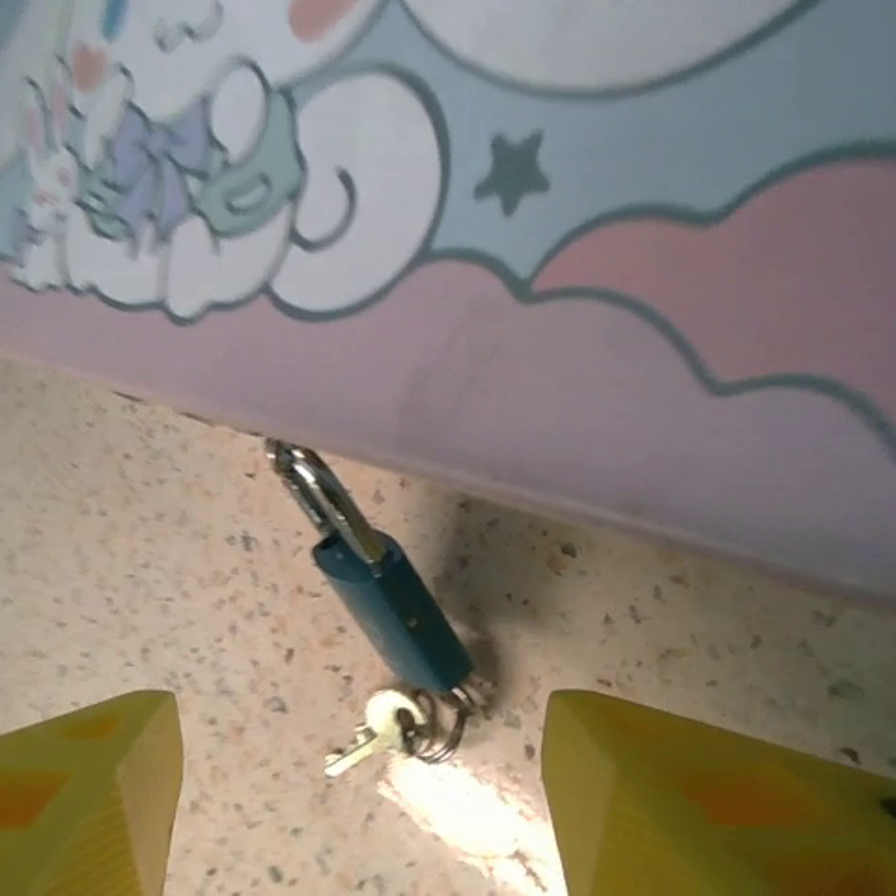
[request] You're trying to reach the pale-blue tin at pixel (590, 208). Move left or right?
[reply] Right.
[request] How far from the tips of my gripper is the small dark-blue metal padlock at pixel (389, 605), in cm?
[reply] 2.3 cm.
